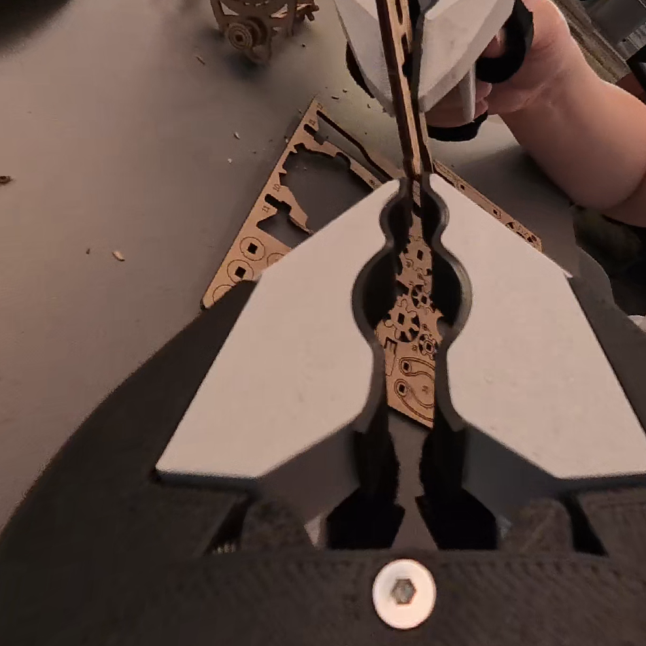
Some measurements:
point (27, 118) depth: 18.8 centimetres
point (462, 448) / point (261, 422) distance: 2.7 centimetres
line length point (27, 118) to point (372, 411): 17.4 centimetres
